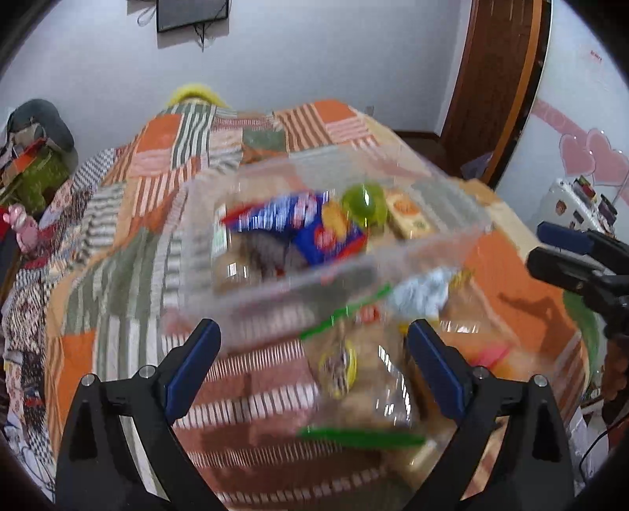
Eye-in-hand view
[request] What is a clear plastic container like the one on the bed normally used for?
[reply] It is used for storing and carrying things.
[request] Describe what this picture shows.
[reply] A clear plastic container of assorted items and some plastic bags sit on a bed with a colourful patchwork cover, with black and blue gripper jaws in the foreground.
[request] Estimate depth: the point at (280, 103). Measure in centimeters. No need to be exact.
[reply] 135 cm.
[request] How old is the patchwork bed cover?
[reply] The photo can't show that.
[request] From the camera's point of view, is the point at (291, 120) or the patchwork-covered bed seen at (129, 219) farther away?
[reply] The point at (291, 120).
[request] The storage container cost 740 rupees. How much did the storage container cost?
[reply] 740 rupees.
